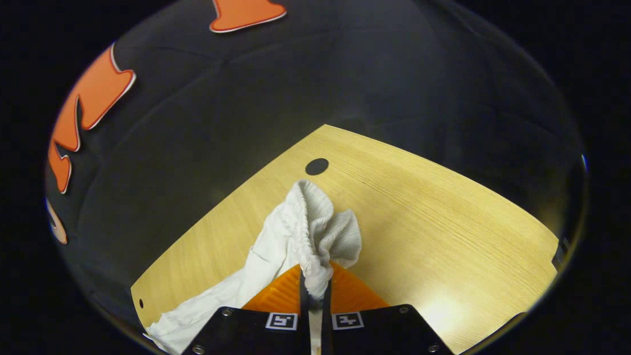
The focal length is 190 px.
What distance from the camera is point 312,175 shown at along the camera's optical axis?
0.41 metres

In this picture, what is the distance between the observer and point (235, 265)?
0.938ft

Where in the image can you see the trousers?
[310, 228]

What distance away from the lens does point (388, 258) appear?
8.50 inches

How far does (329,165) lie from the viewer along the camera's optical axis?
0.42 m

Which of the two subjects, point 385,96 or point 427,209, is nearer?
point 427,209

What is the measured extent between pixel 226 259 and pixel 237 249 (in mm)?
37

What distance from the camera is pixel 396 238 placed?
236 millimetres

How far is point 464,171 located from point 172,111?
3.214ft

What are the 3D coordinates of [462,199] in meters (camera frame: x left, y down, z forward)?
(-0.249, 0.038, 0.232)

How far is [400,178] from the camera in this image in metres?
0.32

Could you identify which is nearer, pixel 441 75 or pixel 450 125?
pixel 441 75

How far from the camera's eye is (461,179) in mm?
258

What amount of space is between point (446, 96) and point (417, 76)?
0.411 feet

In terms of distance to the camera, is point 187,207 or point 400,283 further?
point 187,207

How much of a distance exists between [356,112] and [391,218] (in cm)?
39.5

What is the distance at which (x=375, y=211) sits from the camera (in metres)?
0.29

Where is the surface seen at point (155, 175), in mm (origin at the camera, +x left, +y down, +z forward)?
(354, -13, 289)
